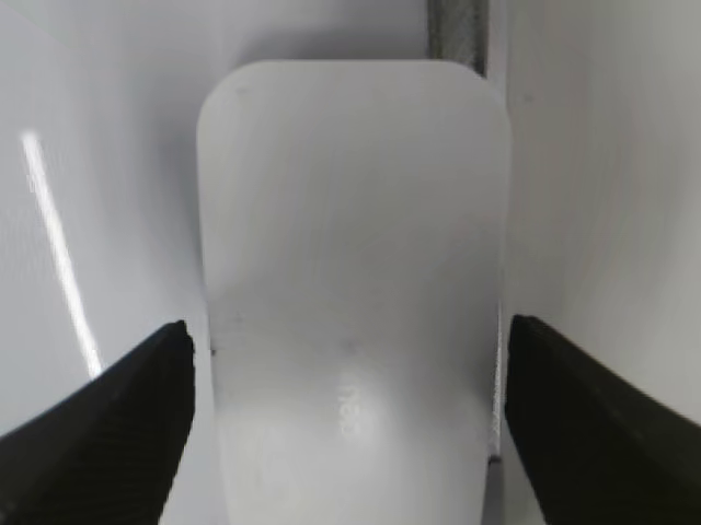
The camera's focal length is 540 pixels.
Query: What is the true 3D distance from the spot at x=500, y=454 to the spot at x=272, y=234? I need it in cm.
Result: Just about 10.7 centimetres.
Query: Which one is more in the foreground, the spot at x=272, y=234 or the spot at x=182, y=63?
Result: The closer one is the spot at x=272, y=234.
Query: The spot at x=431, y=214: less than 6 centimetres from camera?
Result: no
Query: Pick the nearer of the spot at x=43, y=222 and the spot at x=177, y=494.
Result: That's the spot at x=43, y=222.
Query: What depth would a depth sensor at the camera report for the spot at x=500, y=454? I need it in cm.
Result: The spot at x=500, y=454 sits about 16.8 centimetres away.
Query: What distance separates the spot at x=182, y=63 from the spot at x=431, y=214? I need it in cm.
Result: Around 8.2 centimetres, point to point.
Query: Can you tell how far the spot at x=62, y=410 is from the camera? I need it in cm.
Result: Roughly 8.3 centimetres from the viewpoint.
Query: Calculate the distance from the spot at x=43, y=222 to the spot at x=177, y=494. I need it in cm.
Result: I get 10.3 centimetres.
